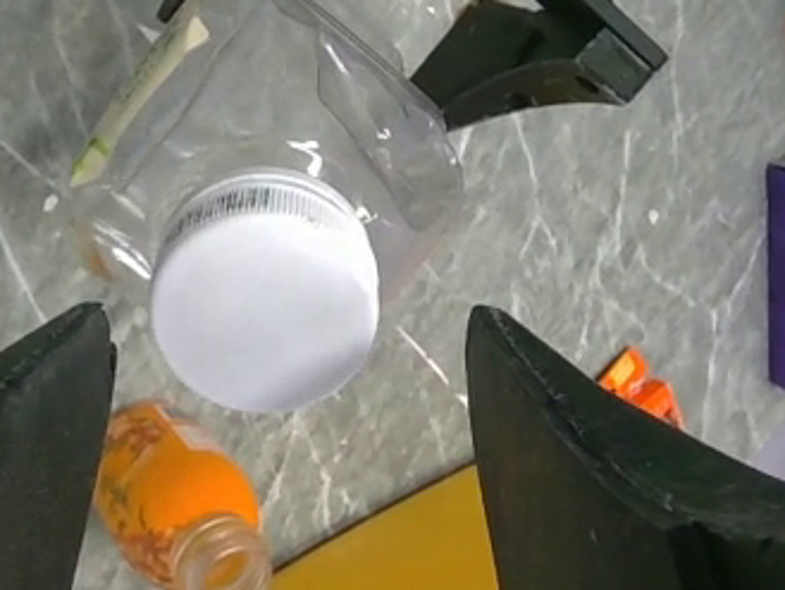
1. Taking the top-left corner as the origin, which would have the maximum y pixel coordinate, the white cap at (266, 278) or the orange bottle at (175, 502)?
the orange bottle
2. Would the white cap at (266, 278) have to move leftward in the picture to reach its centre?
no
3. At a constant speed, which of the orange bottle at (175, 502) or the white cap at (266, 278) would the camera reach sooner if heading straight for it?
the white cap
